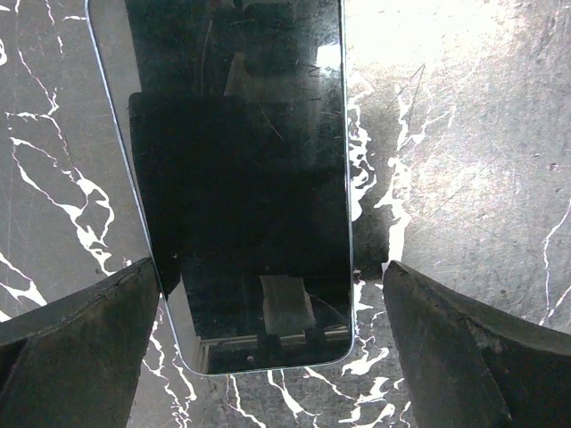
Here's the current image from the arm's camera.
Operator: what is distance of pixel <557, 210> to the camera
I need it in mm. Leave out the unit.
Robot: 142
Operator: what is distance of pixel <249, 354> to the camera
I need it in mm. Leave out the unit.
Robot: 165
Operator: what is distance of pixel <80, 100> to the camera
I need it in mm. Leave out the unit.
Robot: 121
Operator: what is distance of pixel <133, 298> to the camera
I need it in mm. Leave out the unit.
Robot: 116
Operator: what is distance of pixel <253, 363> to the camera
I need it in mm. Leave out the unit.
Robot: 167
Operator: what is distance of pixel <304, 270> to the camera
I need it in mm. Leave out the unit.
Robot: 147
